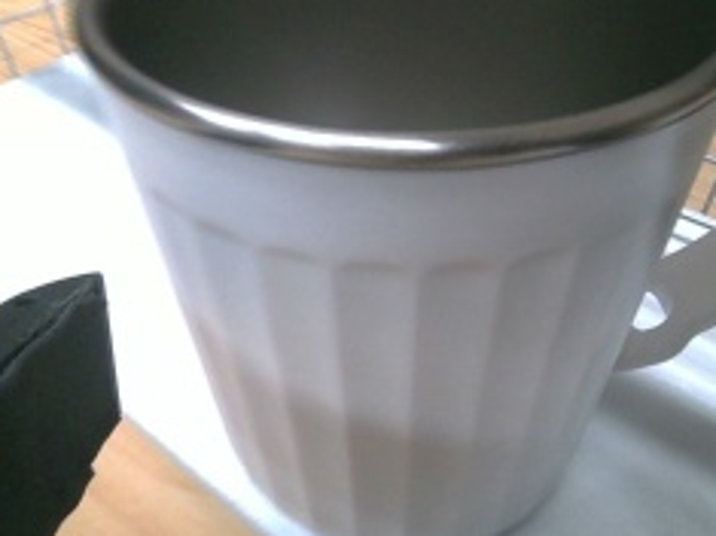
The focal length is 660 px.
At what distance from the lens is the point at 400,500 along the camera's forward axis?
11.6 centimetres

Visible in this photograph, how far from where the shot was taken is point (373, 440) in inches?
4.02

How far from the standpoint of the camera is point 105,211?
23.0 cm

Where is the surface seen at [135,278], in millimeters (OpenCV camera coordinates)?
(-69, 3, 207)

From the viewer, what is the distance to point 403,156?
2.49 inches

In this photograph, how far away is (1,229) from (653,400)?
209mm

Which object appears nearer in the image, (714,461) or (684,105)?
(684,105)

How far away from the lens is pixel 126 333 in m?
0.191

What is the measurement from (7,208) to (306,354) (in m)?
0.187

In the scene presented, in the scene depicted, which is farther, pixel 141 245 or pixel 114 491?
pixel 141 245

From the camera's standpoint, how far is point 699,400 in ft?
0.536

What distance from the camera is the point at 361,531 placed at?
5.04 inches

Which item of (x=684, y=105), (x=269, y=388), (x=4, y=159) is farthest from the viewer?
(x=4, y=159)

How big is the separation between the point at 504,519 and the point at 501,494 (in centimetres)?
1.3

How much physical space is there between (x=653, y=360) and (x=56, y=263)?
17.7 centimetres

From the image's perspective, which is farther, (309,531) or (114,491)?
(114,491)

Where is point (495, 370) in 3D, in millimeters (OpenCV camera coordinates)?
(19, 14, 90)

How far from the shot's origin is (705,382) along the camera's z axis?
0.168m

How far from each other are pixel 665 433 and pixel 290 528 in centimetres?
8.9

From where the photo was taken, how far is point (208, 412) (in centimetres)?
17.1

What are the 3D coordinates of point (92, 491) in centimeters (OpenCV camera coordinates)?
(-6.4, 5.4, 16.2)

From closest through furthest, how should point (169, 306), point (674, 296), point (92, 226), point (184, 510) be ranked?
point (674, 296), point (184, 510), point (169, 306), point (92, 226)

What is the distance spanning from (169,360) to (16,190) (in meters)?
0.107
